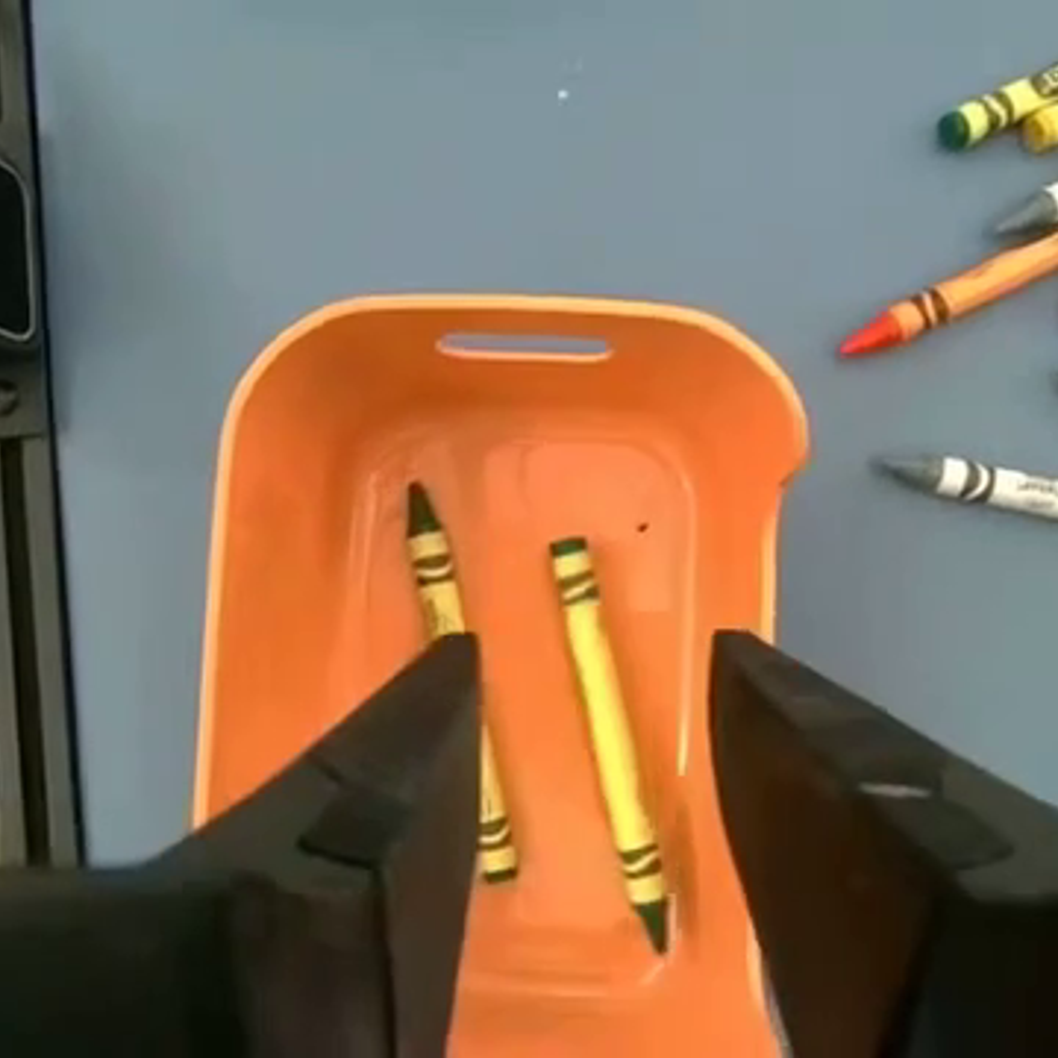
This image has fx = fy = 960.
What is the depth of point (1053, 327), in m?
0.220
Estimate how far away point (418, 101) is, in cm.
23.6
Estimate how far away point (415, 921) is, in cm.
7.0
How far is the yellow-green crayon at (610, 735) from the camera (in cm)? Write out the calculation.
True size ≈ 9.4 cm
Edges: (564, 538), (660, 950)
Size in pixels = sqrt((660 - 564)^2 + (950 - 538)^2) = 423 px
Depth = focal length * true size / size in pixels = 960 * 9.4 / 423 = 21.3 cm
